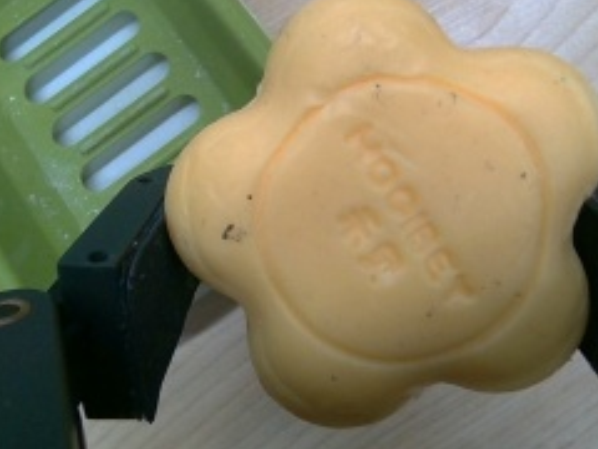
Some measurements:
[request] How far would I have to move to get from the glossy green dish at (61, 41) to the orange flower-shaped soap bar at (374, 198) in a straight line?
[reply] about 152 millimeters
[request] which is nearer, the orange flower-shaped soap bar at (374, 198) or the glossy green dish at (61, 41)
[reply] the orange flower-shaped soap bar
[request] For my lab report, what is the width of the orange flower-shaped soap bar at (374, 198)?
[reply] about 53 millimeters
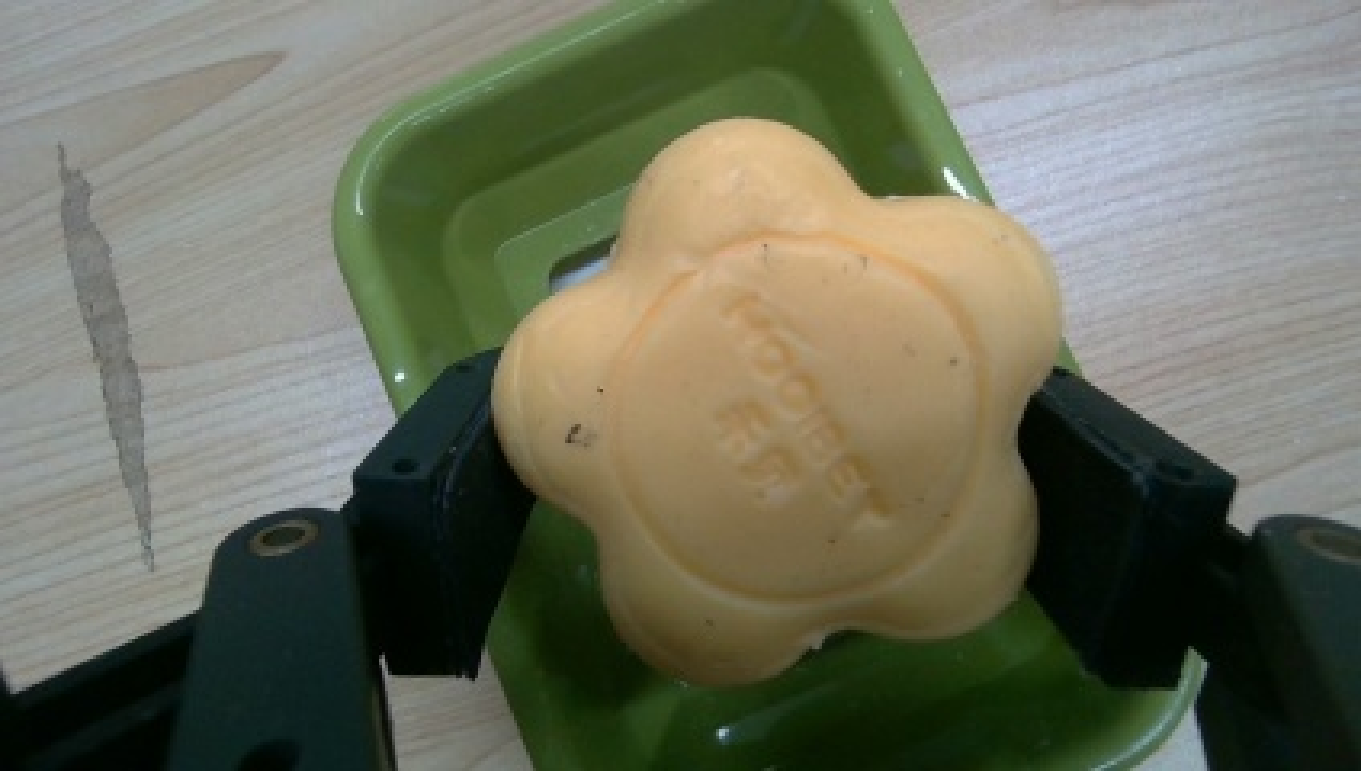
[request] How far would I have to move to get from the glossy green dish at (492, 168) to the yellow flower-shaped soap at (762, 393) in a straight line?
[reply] about 83 millimeters
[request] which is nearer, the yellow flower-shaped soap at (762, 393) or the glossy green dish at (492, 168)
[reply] the yellow flower-shaped soap
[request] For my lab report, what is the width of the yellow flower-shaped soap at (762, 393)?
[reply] about 54 millimeters
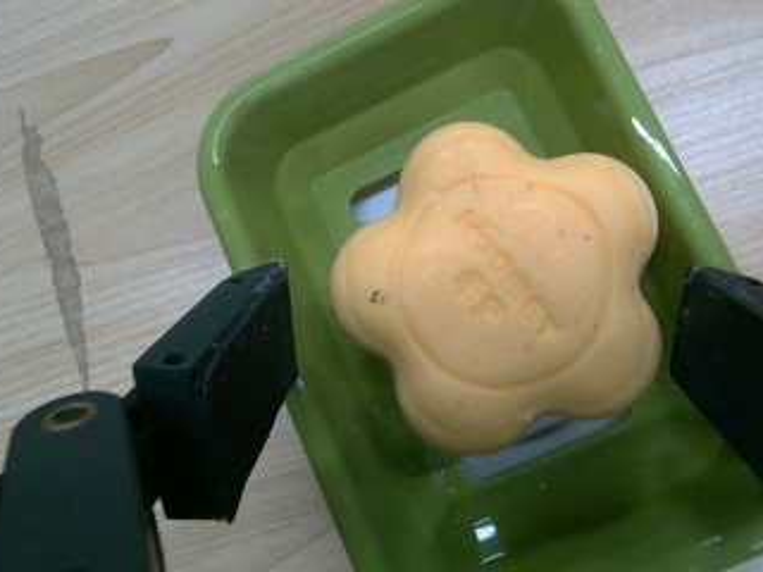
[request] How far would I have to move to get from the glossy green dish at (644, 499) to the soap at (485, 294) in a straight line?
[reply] about 64 millimeters
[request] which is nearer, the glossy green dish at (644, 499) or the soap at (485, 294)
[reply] the soap
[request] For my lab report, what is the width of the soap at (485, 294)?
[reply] about 54 millimeters
